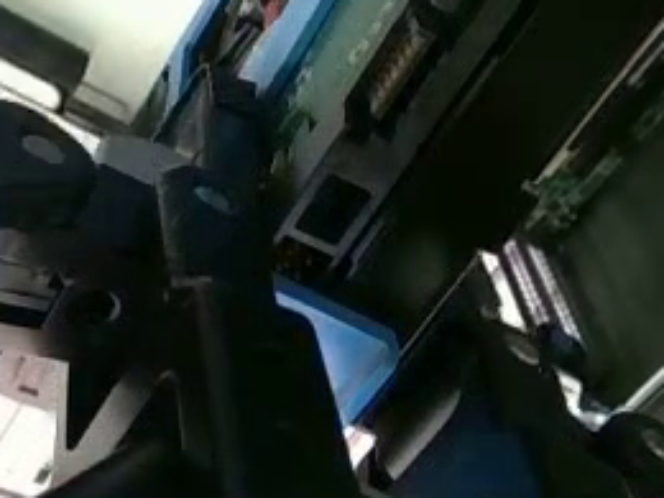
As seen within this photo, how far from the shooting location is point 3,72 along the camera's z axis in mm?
319

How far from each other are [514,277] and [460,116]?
1.278 ft

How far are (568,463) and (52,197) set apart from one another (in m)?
0.059

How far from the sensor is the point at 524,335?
132 millimetres

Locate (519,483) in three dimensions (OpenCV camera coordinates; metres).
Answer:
(0.018, 0.023, 0.101)

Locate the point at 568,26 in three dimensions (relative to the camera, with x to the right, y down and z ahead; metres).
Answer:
(0.026, -0.025, 0.114)

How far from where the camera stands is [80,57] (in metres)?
0.330

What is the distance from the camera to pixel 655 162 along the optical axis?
0.518 m

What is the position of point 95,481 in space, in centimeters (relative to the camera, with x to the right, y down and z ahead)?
(-1.9, 1.8, 7.8)

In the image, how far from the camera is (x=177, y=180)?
0.117 meters

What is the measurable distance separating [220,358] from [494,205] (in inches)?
1.97

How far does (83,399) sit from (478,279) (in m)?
0.055

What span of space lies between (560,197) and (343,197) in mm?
436

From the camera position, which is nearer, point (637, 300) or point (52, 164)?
point (52, 164)

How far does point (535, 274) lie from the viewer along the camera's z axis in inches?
20.38

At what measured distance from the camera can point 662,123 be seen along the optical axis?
523 millimetres

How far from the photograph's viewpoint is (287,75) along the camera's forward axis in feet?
0.487

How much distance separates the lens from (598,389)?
447 millimetres
